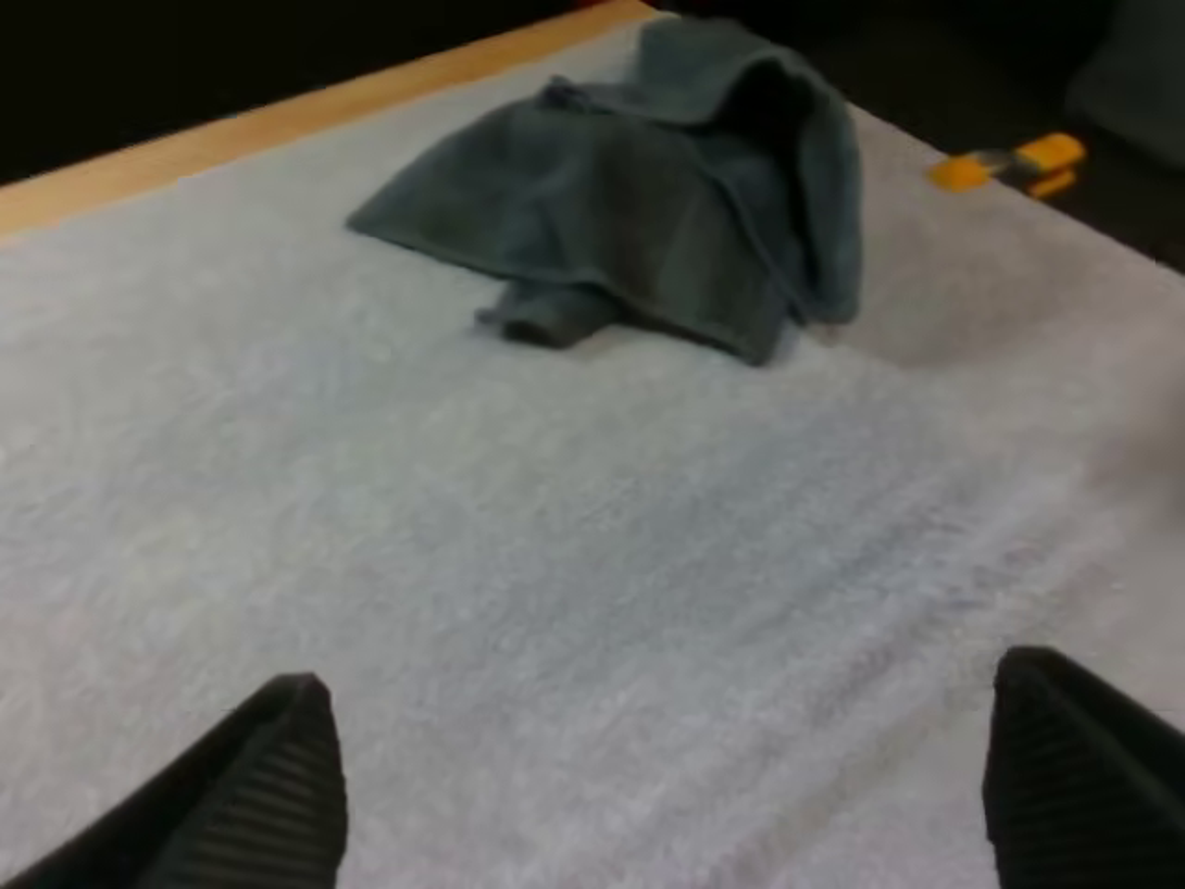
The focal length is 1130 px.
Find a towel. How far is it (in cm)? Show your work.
Pixel: (648, 186)
Endpoints: (409, 164), (859, 202)
Size in the image = √((859 − 409)² + (202 − 164)²) = 452 px
Actual size ≈ 26.3 cm
Distance from the camera = focal length × actual size / size in the image = 1130 × 26.3 / 452 = 65.8 cm
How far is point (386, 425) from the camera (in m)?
0.530
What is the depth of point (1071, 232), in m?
0.696
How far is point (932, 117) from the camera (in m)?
0.824
